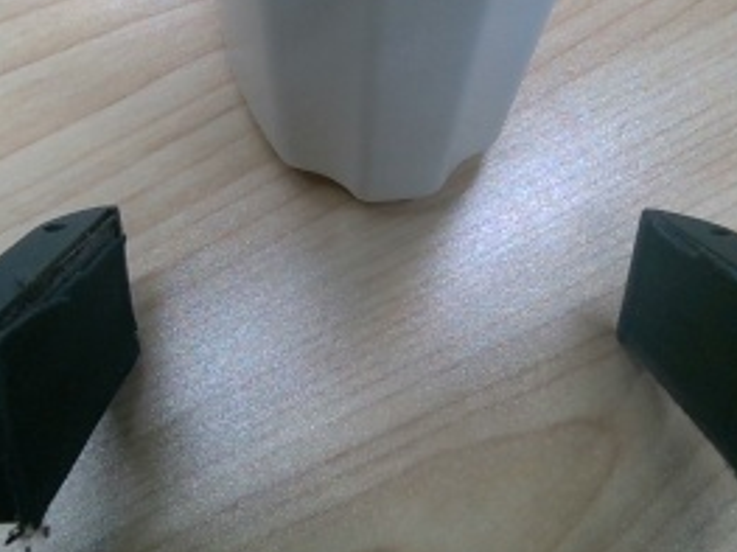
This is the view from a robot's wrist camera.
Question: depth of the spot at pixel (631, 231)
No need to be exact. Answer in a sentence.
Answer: The camera's distance to the spot at pixel (631, 231) comes out to 11 centimetres.

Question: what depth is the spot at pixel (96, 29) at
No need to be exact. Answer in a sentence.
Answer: The spot at pixel (96, 29) appears at a camera distance of 12 centimetres.

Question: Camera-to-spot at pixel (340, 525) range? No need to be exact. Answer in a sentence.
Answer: The estimated depth of the spot at pixel (340, 525) from the camera is 9 centimetres.

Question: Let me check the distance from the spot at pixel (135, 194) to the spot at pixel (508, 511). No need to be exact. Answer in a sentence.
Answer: The straight-line distance between the spot at pixel (135, 194) and the spot at pixel (508, 511) is 8 centimetres.

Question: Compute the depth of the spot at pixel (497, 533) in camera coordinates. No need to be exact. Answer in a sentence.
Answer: The distance from the camera to the spot at pixel (497, 533) is 9 centimetres.

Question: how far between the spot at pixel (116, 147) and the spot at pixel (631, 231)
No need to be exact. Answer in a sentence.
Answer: The spot at pixel (116, 147) and the spot at pixel (631, 231) sit about 10 centimetres from each other.

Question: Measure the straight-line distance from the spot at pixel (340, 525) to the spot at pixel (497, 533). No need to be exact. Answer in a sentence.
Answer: A straight line from the spot at pixel (340, 525) to the spot at pixel (497, 533) would be 2 centimetres long.

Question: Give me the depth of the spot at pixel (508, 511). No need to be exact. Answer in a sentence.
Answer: Looking through the camera, the spot at pixel (508, 511) is about 9 centimetres away.

